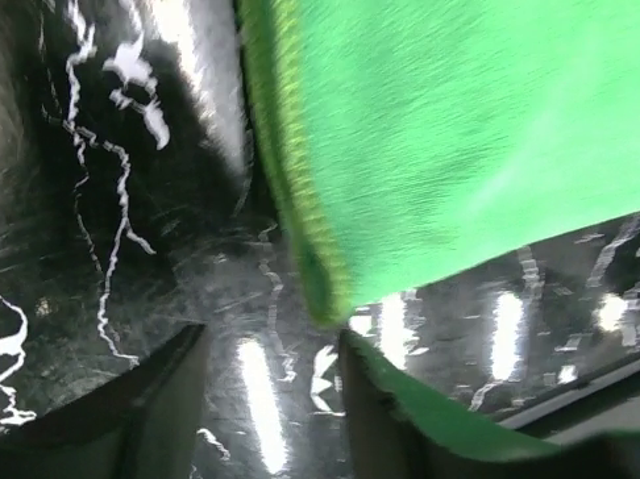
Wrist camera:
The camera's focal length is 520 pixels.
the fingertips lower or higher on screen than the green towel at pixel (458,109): lower
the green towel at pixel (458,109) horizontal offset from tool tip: 5.0 cm to the right
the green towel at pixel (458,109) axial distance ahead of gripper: 4.2 cm
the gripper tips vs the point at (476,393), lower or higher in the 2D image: higher
